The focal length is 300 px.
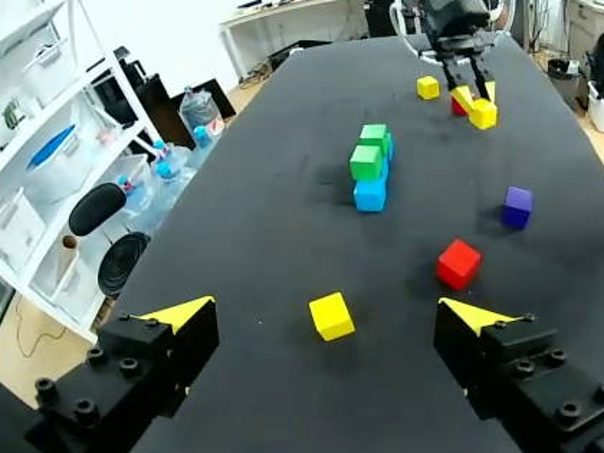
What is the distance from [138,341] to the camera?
0.220 ft

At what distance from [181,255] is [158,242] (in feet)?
0.219

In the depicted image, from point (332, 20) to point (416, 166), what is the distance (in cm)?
321.3

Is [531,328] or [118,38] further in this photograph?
[118,38]

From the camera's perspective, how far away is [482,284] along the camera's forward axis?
0.253 meters

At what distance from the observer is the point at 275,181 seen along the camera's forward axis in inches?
17.66

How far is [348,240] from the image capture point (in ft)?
1.117

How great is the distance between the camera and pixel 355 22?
8.812 feet

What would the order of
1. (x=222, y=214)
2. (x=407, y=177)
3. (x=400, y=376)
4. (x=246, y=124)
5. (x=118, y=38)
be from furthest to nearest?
(x=118, y=38) → (x=246, y=124) → (x=222, y=214) → (x=407, y=177) → (x=400, y=376)

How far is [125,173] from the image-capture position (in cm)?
149.4

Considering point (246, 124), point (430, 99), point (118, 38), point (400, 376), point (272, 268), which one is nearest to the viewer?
point (400, 376)

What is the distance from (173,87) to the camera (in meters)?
2.238

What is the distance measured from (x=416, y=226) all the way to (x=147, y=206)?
4.137ft

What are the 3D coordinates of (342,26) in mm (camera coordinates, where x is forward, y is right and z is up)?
(2770, 421, 2177)

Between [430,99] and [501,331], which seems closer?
[501,331]

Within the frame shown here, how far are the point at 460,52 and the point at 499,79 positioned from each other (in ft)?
0.627

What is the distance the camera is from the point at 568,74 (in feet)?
3.738

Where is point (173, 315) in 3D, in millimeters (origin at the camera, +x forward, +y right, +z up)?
(91, -43, -30)

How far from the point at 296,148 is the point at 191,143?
177.7cm

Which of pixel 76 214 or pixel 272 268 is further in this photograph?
pixel 76 214

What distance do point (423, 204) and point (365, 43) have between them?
64.9 cm

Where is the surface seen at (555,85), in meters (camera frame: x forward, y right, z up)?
(1.252, 1.605, 0.847)

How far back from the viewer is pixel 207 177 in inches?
20.31
